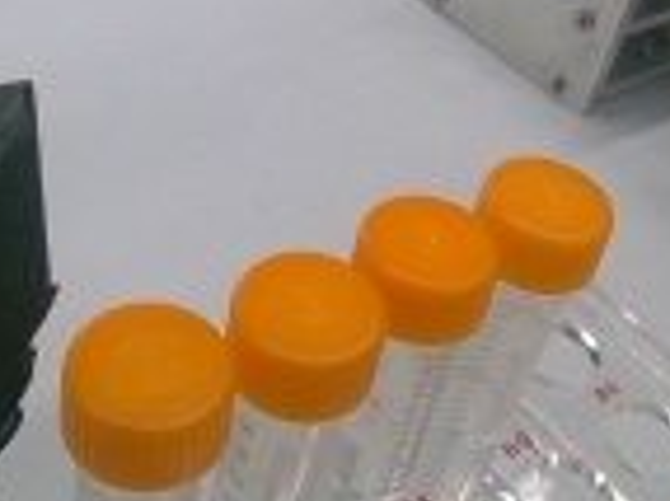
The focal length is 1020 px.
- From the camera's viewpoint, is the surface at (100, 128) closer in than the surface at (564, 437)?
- No.
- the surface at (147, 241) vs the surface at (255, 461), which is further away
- The surface at (147, 241).
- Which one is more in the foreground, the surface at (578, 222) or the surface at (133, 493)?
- The surface at (133, 493).
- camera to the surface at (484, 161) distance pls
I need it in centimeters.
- ~36.7 cm.
